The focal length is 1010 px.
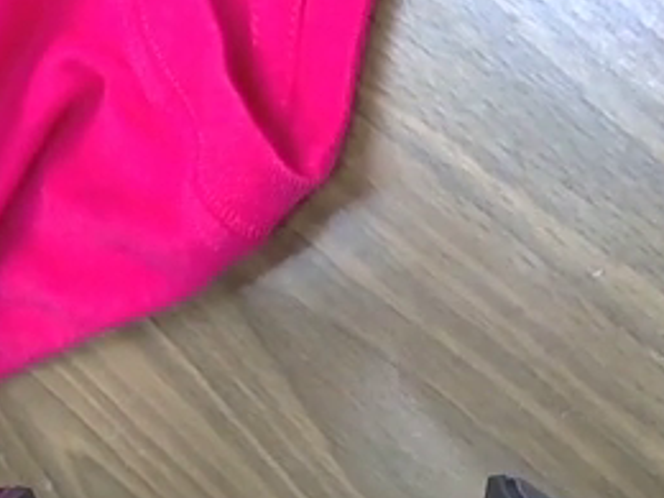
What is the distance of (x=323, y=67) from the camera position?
0.208 metres

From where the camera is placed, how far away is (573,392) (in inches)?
7.63

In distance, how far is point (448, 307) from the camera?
20.4cm

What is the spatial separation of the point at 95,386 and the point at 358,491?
72 mm

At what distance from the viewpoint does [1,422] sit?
257mm

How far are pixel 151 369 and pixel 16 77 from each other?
72mm

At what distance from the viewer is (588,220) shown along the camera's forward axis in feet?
0.629

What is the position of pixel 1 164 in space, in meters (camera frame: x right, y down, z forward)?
(-0.076, -0.019, 0.234)

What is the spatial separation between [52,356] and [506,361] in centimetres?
11.6

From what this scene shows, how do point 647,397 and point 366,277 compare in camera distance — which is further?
point 366,277

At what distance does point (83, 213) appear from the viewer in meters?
0.230

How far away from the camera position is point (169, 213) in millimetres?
214

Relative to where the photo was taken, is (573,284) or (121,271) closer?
(573,284)

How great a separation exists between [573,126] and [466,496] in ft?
0.249

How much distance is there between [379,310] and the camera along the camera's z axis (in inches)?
8.31

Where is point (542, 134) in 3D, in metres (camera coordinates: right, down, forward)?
(0.039, -0.021, 0.195)

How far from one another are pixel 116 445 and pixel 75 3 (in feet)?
0.337

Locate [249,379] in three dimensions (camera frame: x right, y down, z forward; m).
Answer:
(-0.019, 0.029, 0.225)

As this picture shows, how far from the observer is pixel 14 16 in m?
0.225

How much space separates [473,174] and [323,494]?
0.076 metres

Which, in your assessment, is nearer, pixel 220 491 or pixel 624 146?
pixel 624 146
